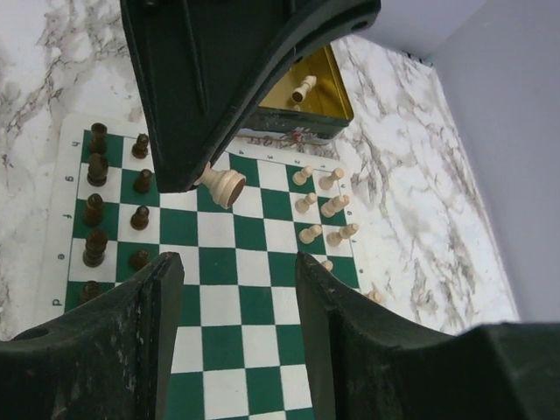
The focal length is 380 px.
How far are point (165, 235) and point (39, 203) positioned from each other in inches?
4.32

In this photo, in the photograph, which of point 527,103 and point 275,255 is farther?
point 527,103

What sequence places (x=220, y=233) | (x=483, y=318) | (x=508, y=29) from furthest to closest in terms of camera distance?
(x=508, y=29), (x=483, y=318), (x=220, y=233)

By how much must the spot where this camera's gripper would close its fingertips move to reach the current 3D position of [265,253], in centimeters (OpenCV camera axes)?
(0.1, 2.5, 24.3)

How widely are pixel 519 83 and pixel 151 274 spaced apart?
2.266ft

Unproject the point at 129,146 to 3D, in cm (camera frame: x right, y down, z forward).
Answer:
(-15.0, -6.3, 36.7)

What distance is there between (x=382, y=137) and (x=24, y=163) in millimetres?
460

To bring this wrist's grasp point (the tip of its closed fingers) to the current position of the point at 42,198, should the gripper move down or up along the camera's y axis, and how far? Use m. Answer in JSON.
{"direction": "up", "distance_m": 0.030}

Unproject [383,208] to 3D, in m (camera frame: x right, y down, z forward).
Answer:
(0.134, -0.001, 0.508)

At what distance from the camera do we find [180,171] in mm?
154

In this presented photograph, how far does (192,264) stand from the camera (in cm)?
34.9

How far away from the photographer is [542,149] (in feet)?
1.894

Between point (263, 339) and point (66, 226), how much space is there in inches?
7.94

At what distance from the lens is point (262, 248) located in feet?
1.286

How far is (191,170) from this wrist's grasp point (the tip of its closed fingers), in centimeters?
4.2

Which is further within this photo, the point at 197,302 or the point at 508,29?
the point at 508,29

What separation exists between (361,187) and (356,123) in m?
0.108

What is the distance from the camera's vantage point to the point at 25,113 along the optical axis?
332mm

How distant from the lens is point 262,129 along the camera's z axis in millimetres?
440

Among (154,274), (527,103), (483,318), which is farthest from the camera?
(527,103)

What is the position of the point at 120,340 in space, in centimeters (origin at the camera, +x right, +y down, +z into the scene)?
(-3.4, 2.8, 7.8)

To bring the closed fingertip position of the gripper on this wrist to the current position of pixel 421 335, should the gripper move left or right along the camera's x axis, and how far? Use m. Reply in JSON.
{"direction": "right", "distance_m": 0.042}

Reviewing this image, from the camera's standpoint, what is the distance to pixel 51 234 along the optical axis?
0.983 feet

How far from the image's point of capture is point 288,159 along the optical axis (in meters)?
0.461

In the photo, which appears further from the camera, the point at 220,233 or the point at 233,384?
the point at 220,233

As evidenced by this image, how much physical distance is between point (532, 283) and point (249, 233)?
16.79 inches

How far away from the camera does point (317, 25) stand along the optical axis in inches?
5.81
